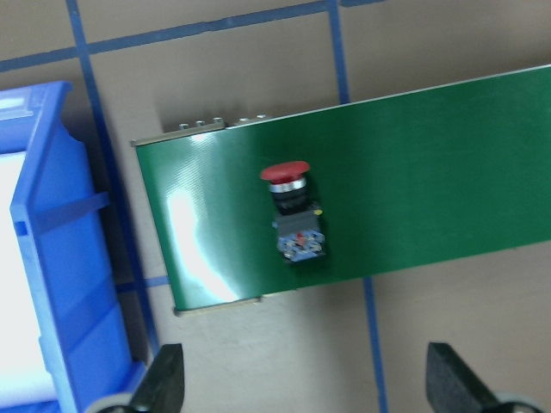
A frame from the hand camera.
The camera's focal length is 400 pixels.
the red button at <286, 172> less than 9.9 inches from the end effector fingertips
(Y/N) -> Y.
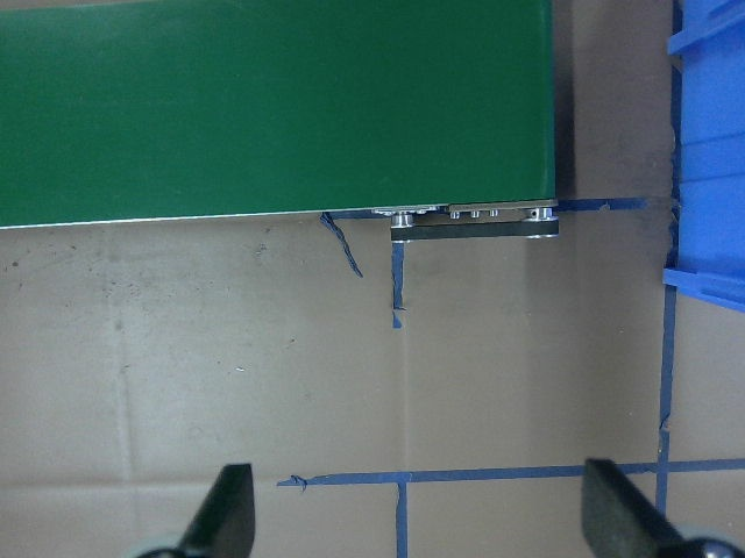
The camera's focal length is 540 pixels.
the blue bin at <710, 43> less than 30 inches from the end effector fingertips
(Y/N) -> Y.
